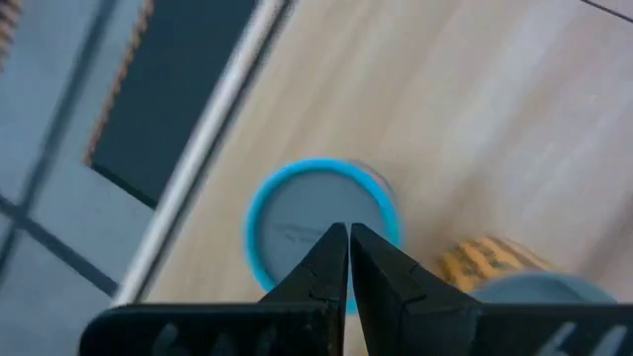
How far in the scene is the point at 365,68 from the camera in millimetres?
171

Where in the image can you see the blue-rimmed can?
(319, 229)

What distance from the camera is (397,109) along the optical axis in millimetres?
169

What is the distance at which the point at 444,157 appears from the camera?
0.166 meters

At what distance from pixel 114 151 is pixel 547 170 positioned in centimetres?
137.6

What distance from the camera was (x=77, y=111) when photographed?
4.037ft

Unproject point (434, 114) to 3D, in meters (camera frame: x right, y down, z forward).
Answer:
(0.060, -0.035, 0.166)

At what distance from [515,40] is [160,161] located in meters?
1.211

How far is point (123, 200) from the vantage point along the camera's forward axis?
1209mm

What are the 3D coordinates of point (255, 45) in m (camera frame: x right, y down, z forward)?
(-0.039, -0.083, 0.197)

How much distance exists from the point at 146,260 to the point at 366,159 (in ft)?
0.580

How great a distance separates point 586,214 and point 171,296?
9.34 inches

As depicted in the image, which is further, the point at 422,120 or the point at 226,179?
the point at 226,179

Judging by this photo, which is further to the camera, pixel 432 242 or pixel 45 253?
pixel 45 253

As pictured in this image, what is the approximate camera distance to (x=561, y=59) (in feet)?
0.500

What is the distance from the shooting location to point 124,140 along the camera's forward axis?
46.87 inches

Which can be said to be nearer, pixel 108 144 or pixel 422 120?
pixel 422 120

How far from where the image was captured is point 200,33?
1.102m
